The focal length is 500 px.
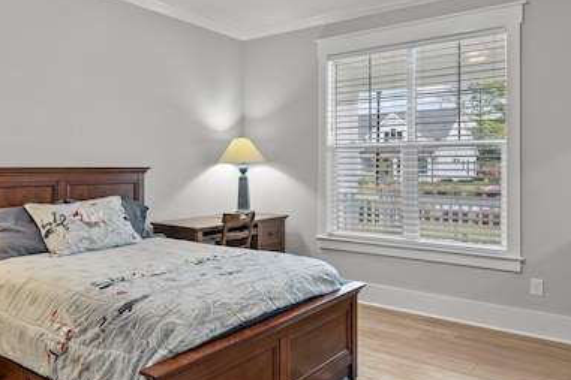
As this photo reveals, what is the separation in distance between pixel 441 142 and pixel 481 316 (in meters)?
1.37

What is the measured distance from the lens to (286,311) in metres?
2.39

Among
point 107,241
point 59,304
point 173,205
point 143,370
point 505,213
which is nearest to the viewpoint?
point 143,370

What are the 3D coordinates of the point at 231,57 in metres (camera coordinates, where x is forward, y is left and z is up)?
(5.03, 0.56, 1.36)

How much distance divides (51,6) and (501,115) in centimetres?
339

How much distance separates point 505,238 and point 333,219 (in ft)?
4.92

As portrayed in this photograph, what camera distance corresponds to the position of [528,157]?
3.63 m

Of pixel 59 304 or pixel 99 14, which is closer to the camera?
pixel 59 304

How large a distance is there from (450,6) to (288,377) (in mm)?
3061

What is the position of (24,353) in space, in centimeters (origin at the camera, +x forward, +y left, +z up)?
(224, 118, -74)

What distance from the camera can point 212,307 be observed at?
2.04 metres

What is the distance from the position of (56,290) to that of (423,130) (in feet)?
9.86

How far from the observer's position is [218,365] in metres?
1.98

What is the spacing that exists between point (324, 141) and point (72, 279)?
2.80 metres

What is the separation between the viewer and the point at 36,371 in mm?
2203

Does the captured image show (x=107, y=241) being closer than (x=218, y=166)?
Yes

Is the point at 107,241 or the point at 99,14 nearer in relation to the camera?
the point at 107,241

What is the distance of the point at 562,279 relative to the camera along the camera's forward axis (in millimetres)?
3546

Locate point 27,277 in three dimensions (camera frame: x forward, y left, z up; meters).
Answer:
(2.43, 1.26, -0.43)

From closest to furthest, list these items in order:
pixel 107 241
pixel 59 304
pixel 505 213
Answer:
pixel 59 304, pixel 107 241, pixel 505 213

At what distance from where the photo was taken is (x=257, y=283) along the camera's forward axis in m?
2.36

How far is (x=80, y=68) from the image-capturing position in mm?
3671

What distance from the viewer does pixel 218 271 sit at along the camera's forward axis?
257 cm
